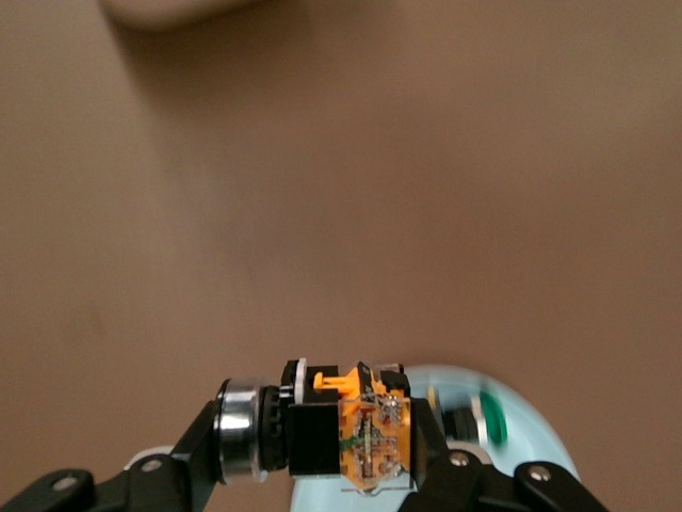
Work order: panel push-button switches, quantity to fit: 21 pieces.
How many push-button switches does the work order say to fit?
21 pieces
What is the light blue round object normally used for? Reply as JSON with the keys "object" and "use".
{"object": "plate or shallow dish", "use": "holding food or small items"}
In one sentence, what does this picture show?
A black robotic gripper holds a push-button switch with a clear and orange body, above a light blue dish on a brown surface.
What's the depth to the light blue plate at (537, 427)?
Approximately 26.6 cm.
Give me the range from the camera to the green cap at (488, 418).
Approximately 25.9 cm.
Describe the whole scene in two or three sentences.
Two black gripper fingers reach in from the bottom of the view and hold a component with a metal ring, a black body and an orange, see-through section. Beneath it is a light blue round dish with a green-capped part near its right side. The rest of the view is a mostly bare brown surface, with a blurry pale object and its shadow at the top left.
